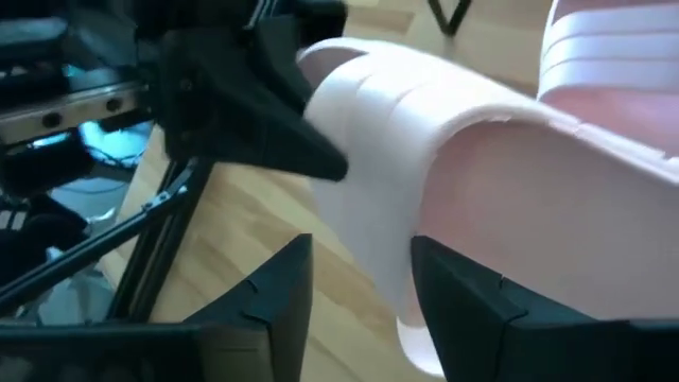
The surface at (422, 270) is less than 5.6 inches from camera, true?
yes
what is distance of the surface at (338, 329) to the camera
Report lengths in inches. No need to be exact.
I'd say 14 inches.
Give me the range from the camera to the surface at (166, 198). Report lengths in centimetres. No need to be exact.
About 50 centimetres.
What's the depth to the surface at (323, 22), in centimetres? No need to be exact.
20 centimetres, roughly.
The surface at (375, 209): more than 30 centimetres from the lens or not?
no
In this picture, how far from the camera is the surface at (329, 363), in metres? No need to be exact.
Approximately 0.35 metres.
